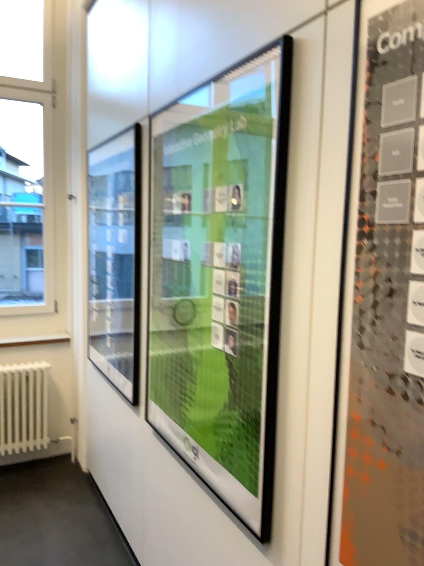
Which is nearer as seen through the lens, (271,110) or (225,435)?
(271,110)

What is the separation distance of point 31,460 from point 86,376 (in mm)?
850

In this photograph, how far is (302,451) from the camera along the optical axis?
1.14 metres

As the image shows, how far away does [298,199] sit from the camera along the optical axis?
1.14m

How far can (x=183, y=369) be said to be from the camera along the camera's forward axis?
169 centimetres

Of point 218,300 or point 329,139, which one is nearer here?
point 329,139

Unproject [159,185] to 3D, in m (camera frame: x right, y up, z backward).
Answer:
(-0.20, 0.35, -1.85)

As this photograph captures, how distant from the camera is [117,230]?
7.81 feet

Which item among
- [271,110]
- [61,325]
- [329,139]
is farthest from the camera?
[61,325]

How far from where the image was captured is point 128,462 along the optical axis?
7.67 ft

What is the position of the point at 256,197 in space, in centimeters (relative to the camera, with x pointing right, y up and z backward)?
(12, 21, -125)

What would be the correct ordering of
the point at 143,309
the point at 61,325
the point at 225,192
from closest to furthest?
the point at 225,192 < the point at 143,309 < the point at 61,325

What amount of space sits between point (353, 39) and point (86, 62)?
242 centimetres

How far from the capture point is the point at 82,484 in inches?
120

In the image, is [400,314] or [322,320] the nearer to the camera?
[400,314]

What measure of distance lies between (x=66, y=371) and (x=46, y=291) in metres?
0.62

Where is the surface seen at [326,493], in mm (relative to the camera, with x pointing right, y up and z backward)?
(254, -475, -1041)

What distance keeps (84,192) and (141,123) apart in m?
0.88

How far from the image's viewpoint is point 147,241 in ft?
6.26

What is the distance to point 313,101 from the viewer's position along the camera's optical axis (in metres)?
1.09

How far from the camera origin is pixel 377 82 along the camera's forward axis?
89 centimetres

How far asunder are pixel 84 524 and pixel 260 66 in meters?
2.52

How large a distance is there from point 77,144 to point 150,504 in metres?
2.02
